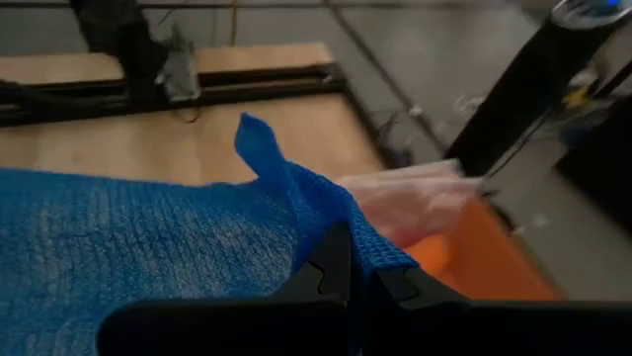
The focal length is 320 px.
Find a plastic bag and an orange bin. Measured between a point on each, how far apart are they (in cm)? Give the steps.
Plastic bag: at (411, 199), depth ≈ 36.5 cm
Orange bin: at (472, 257), depth ≈ 39.4 cm
Offset in the image plane ≈ 11.3 cm
Depth offset = 39.4 - 36.5 = 2.9 cm
Straight-line distance = sqrt(offset in the image plane^2 + depth offset^2) = sqrt(11.3^2 + 2.9^2) = 11.7 cm
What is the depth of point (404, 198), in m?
0.363
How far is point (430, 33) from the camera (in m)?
2.756
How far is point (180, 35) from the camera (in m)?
0.605
